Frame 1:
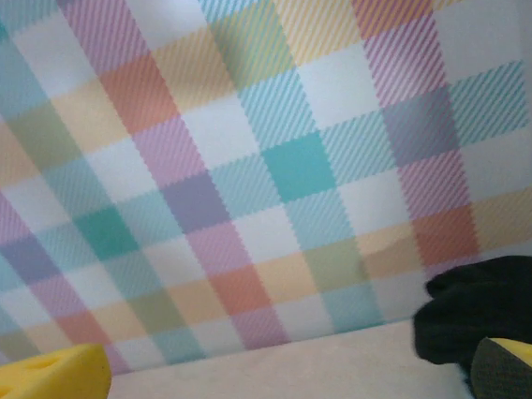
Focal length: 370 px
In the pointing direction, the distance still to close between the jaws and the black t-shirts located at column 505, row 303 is 28.9 cm.
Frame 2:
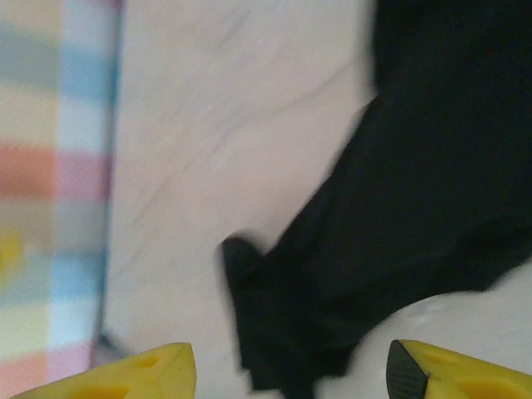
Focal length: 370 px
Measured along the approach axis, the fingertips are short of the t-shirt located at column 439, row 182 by 14.3 cm.
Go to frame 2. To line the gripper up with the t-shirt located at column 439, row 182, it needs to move 9.2 cm to the right.
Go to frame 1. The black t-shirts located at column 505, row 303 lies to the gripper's right.
